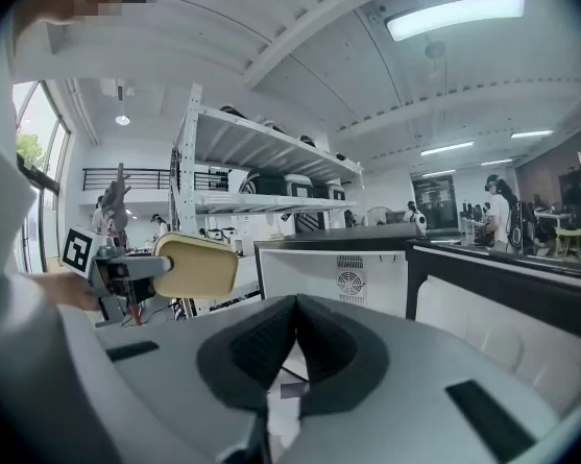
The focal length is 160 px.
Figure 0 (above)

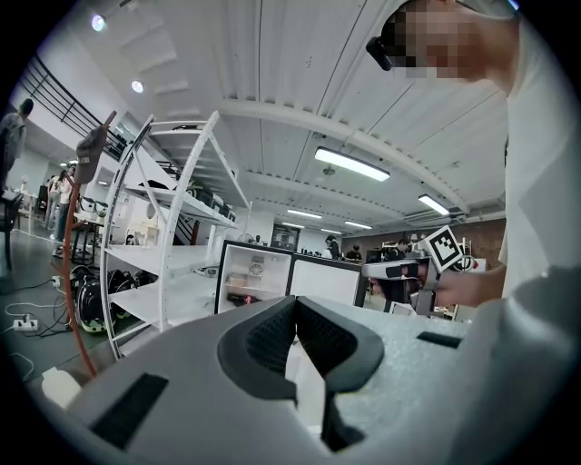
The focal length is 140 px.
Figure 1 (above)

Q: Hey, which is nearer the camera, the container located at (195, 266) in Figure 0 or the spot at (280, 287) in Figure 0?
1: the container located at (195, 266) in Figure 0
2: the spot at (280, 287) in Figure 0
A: 1
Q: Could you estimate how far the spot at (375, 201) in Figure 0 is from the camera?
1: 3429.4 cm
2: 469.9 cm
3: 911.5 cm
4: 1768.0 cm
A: 2
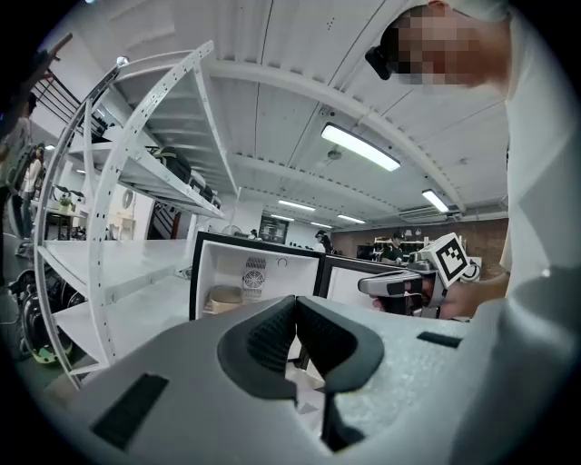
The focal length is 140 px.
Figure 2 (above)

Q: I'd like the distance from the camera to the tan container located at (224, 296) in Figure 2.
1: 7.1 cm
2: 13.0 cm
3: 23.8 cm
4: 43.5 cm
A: 4
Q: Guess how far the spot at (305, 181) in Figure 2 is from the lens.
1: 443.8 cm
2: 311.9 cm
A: 2
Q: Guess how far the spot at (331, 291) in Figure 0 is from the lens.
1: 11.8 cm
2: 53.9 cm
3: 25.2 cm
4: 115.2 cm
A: 2
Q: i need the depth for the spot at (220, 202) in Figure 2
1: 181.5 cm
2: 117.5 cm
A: 1
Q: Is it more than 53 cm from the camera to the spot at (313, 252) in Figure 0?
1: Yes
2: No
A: 2
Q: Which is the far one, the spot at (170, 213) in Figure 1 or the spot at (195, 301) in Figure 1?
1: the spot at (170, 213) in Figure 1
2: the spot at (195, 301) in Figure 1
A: 2
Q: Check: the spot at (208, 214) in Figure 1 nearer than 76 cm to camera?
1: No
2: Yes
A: 1
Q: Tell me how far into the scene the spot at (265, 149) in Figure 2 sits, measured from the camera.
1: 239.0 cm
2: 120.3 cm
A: 1
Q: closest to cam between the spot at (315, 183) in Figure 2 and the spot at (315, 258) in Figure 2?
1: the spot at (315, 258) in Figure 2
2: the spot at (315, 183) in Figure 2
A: 1
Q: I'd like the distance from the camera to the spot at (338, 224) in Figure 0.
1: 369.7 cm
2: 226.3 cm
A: 2
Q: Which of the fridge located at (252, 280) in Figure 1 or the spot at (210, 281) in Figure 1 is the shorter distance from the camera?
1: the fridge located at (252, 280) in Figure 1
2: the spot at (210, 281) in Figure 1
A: 1
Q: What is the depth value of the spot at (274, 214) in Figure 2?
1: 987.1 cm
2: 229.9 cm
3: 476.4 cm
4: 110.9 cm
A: 3
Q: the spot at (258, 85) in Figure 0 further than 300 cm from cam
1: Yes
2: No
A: 2
